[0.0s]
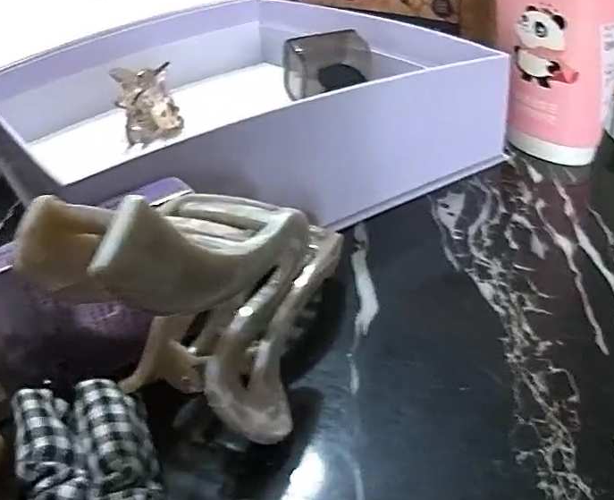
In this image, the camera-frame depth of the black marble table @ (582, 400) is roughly 157 mm.
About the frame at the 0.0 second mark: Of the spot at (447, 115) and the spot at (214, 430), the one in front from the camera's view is the spot at (214, 430).
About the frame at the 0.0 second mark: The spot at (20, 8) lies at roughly 351 mm from the camera.
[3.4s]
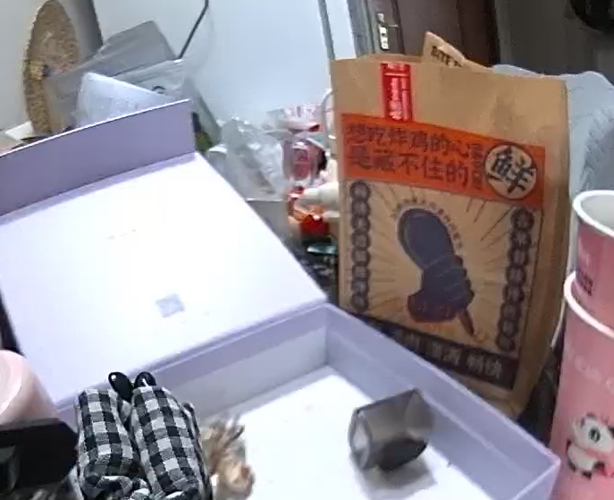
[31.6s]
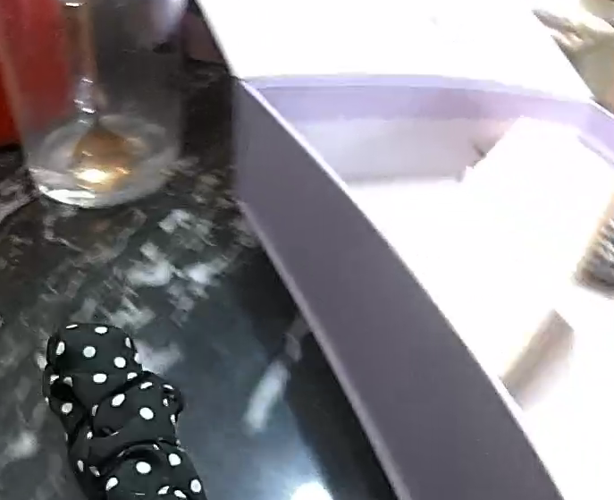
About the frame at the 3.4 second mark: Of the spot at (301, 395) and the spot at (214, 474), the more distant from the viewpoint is the spot at (301, 395).
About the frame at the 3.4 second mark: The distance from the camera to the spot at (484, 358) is 367 mm.
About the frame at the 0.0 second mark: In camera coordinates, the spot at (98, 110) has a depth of 362 mm.
